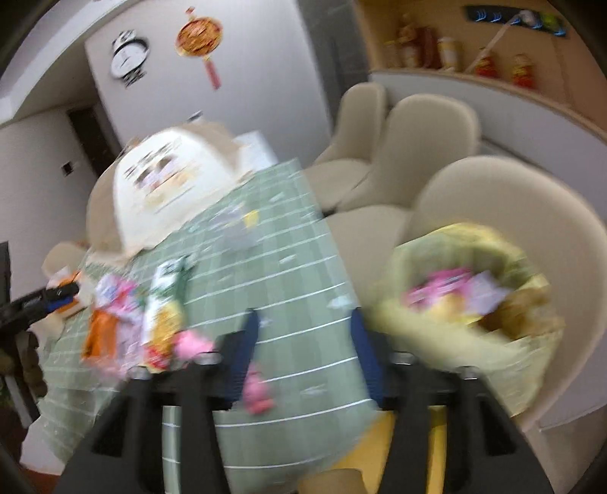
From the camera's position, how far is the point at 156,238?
482mm

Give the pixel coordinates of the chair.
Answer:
(531,213)

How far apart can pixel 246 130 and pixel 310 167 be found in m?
0.842

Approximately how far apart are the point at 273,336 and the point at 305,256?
124mm

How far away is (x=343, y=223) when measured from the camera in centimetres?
89.3

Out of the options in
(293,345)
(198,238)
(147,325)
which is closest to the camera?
(293,345)

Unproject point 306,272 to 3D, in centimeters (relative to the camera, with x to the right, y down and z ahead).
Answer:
(0.3, 2.2, 30.9)

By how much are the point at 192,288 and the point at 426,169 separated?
72.7cm

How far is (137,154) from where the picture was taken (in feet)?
1.576

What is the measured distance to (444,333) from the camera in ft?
0.499

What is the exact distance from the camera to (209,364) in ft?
0.231

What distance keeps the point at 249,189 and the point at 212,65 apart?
162.2 cm

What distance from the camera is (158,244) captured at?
0.478 metres

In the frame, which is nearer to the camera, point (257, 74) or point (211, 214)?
point (211, 214)

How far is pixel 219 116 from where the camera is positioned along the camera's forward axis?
5.181 feet

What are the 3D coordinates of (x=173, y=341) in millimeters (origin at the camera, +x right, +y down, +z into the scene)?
(-156, 103, 235)

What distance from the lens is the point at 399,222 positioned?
2.701ft

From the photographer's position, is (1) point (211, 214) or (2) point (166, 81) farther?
(2) point (166, 81)
